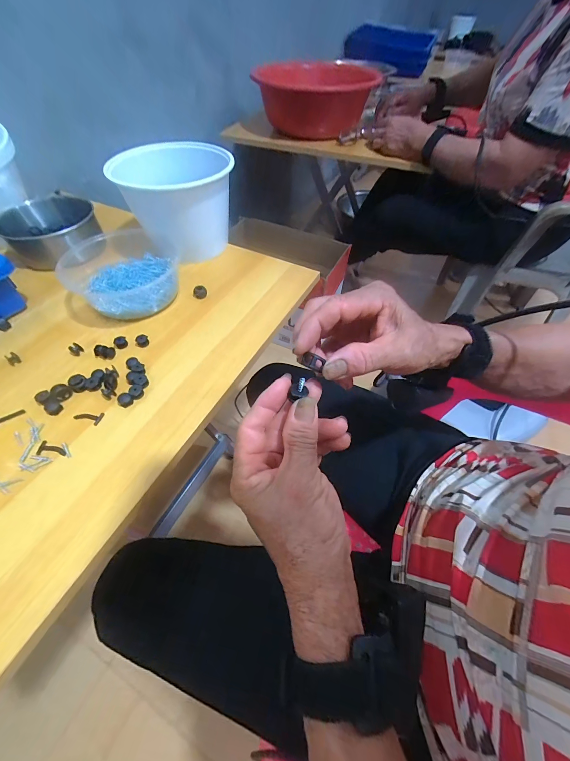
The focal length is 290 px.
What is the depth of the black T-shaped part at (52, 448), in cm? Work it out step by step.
Edges: (37, 449), (67, 450)
Physical size ≈ 2.8 cm
Apparent size = √((67 − 37)² + (450 − 449)²) = 30 px
Depth = focal length × physical size ÷ apparent size = 290 × 2.8 ÷ 30 = 27.1 cm
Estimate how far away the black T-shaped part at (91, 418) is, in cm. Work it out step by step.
Edges: (73, 417), (103, 417)
Physical size ≈ 3.1 cm
Apparent size = 103 − 73 = 30 px
Depth = focal length × physical size ÷ apparent size = 290 × 3.1 ÷ 30 = 30.0 cm
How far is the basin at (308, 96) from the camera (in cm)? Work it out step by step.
Edges: (250, 77), (383, 77)
Physical size ≈ 37.0 cm
Apparent size = 383 − 250 = 133 px
Depth = focal length × physical size ÷ apparent size = 290 × 37.0 ÷ 133 = 80.7 cm
